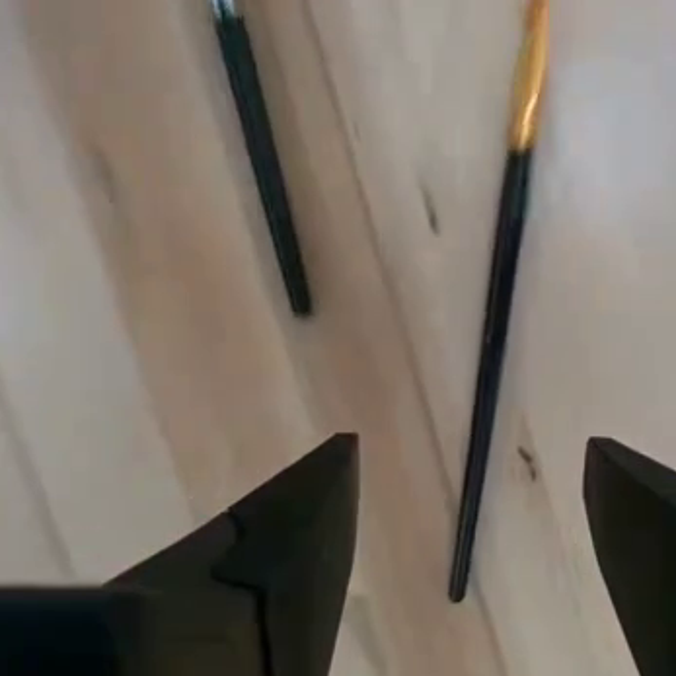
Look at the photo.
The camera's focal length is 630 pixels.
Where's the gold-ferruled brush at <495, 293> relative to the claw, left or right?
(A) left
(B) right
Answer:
B
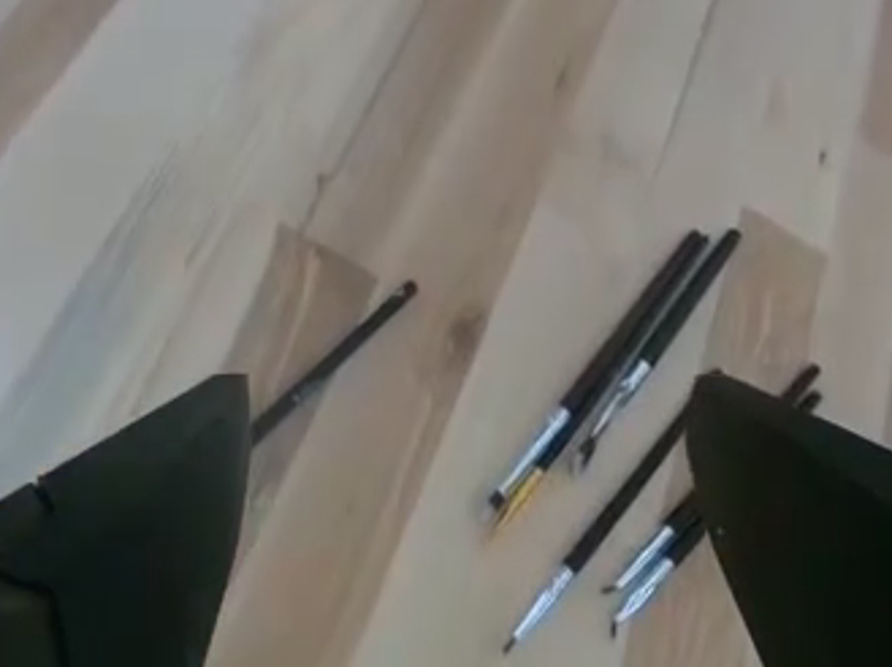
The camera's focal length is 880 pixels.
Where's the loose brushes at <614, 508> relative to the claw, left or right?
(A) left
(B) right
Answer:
B
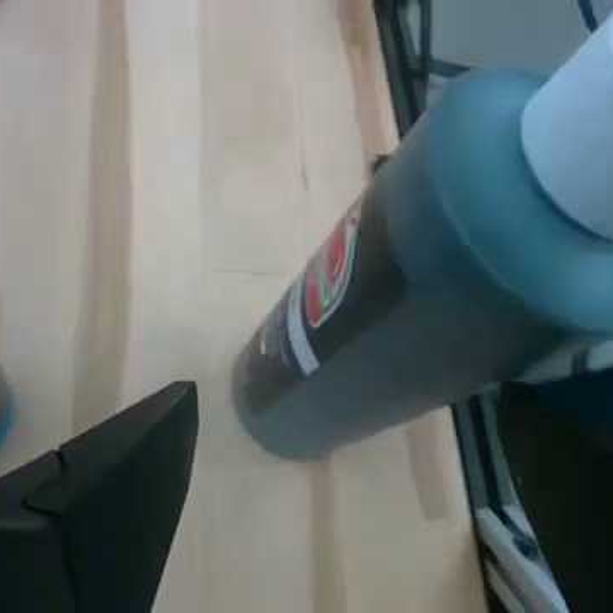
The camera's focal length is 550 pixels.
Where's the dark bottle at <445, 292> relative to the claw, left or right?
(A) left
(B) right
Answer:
B
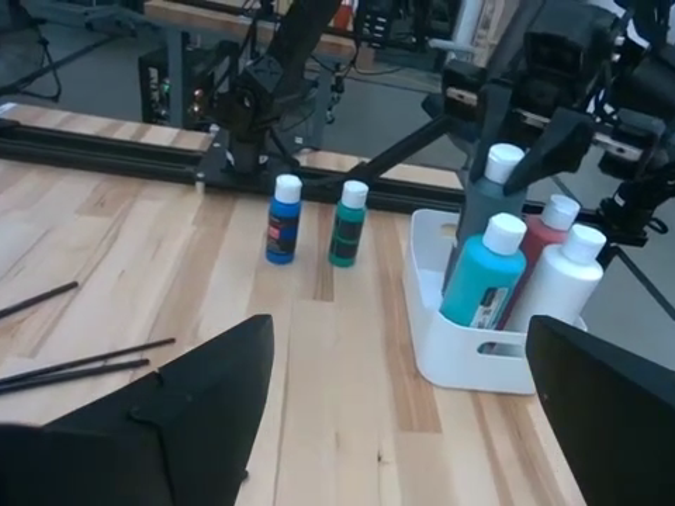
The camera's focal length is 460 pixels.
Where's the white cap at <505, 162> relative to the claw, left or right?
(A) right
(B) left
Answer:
A
